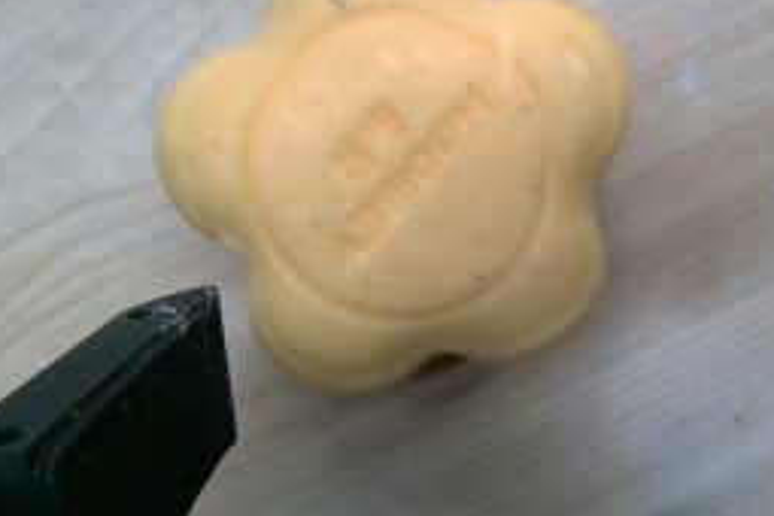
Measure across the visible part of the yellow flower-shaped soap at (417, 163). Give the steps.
Actual size ≈ 5.9 cm
Edge pixels: (159, 163), (605, 163)
Apparent size = 605 - 159 = 446 px
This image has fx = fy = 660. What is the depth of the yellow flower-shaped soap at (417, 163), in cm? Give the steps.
Depth = focal length · actual size / apparent size = 660 · 5.9 / 446 = 8.7 cm
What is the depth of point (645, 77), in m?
0.11
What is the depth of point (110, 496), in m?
0.07
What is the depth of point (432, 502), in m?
0.13
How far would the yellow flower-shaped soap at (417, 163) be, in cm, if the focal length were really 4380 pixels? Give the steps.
Depth = focal length · actual size / apparent size = 4380 · 5.9 / 446 = 57.9 cm
